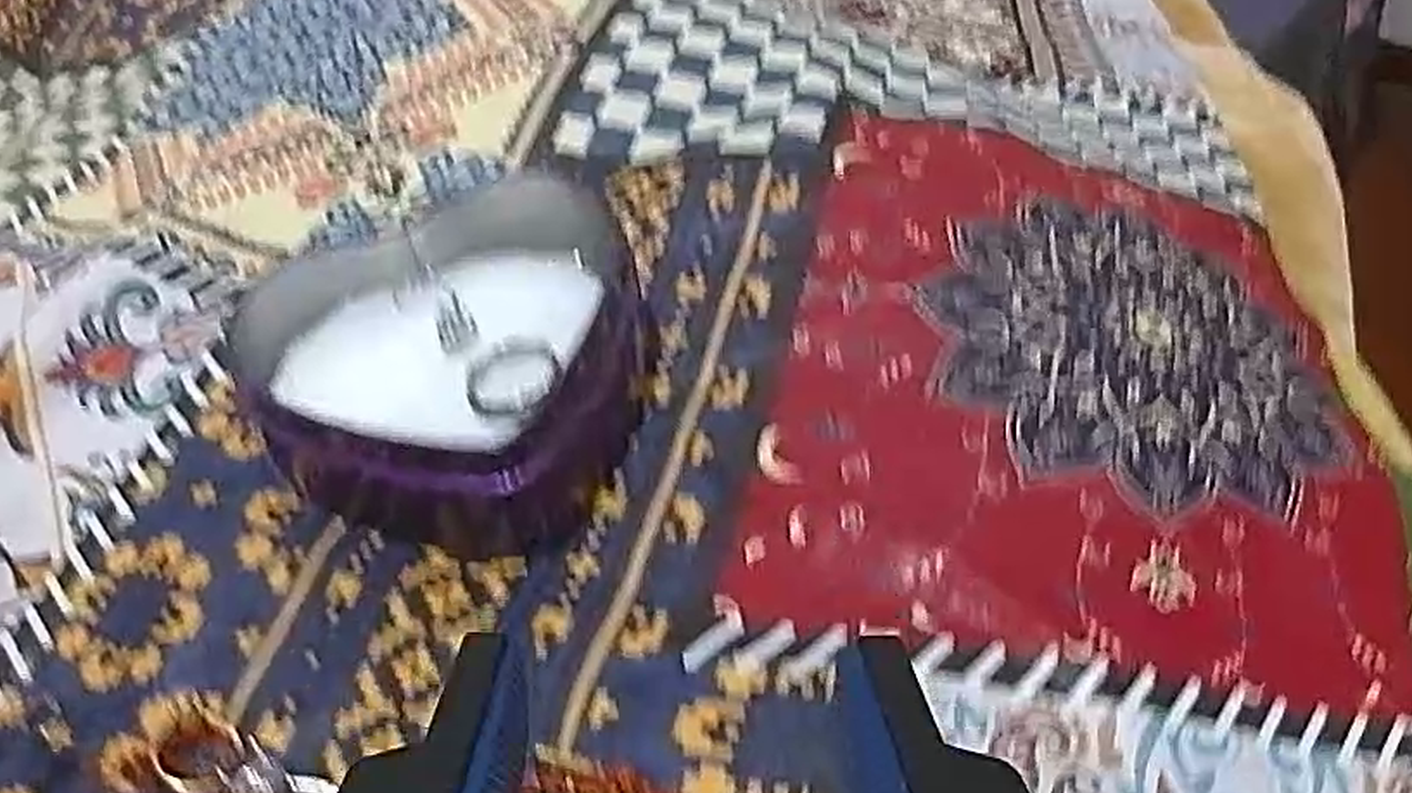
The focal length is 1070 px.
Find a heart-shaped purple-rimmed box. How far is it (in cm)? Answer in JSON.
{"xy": [524, 491], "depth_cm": 21.2}
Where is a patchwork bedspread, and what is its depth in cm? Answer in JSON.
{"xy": [1013, 382], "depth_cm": 23.9}
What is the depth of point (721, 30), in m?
0.368
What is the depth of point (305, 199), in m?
0.321
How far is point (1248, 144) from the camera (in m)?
0.428
